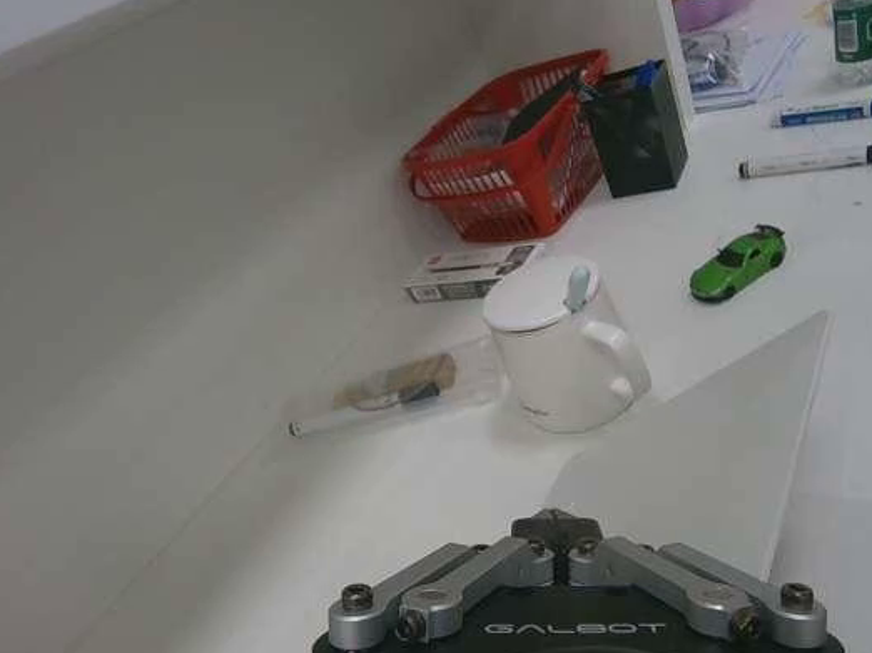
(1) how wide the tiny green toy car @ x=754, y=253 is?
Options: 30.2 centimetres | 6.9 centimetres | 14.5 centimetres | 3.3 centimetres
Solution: 3.3 centimetres
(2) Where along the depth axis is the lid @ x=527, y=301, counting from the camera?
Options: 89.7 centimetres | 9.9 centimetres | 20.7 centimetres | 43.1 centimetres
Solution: 43.1 centimetres
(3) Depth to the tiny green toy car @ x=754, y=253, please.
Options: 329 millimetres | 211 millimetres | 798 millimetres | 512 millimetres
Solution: 512 millimetres
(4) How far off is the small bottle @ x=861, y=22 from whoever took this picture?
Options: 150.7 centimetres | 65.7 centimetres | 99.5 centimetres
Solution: 65.7 centimetres
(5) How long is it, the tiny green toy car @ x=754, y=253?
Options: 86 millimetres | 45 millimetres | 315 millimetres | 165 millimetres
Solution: 86 millimetres
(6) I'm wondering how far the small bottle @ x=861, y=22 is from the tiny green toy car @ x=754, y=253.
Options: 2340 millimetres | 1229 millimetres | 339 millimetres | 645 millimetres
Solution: 339 millimetres
